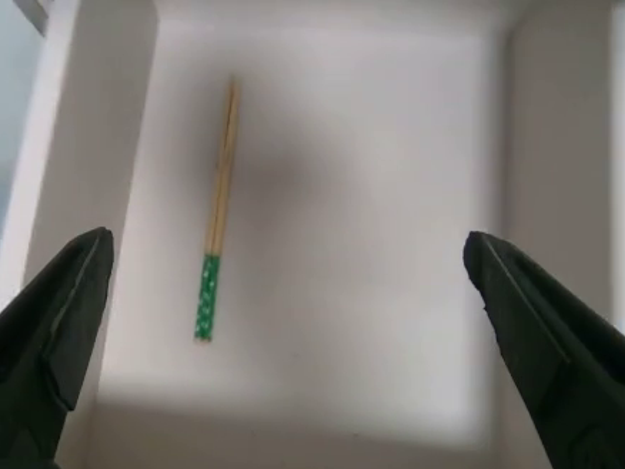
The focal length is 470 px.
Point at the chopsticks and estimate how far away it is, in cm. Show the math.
Location: (217, 214)
Opposite edges: (202, 341), (235, 79)
Apparent span = √((235 - 202)² + (341 - 79)²) = 264 px
Actual span ≈ 22.5 cm
Depth = focal length × actual span / apparent span = 470 × 22.5 / 264 = 40.1 cm
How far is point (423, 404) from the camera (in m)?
0.375
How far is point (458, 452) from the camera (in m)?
0.367
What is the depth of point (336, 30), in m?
0.390
